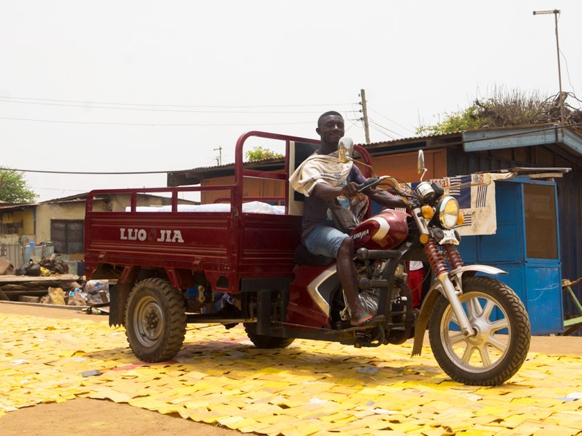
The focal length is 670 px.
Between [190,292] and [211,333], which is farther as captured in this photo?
[211,333]

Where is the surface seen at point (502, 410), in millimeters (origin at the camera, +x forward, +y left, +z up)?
(4039, -1279, -1166)

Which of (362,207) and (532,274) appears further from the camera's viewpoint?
(532,274)

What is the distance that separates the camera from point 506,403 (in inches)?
166

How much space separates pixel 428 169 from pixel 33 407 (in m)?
9.24

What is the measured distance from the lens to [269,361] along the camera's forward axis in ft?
21.0

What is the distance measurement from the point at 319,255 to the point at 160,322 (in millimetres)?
1812

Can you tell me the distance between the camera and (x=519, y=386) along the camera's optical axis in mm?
4815

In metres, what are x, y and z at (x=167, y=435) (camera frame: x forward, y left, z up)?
(3.84, 0.71, -1.25)

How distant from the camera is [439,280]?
5043 mm

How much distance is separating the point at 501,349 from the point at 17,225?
3331 cm

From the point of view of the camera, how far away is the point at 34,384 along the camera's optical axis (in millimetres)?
5346

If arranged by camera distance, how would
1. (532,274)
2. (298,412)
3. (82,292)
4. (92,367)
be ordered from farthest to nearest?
(82,292) > (532,274) > (92,367) > (298,412)

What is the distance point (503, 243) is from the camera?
10771 mm

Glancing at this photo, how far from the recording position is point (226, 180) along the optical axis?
1668 cm

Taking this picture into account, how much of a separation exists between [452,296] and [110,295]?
12.8ft

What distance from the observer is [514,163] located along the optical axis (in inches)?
537

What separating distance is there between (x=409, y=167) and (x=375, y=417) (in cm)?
948

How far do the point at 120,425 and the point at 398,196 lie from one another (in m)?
3.08

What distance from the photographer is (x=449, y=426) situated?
12.2 feet

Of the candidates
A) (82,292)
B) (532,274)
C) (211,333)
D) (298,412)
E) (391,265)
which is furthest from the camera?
(82,292)

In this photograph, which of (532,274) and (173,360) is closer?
(173,360)

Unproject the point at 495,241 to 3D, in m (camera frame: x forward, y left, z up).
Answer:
(10.86, -3.32, -0.38)
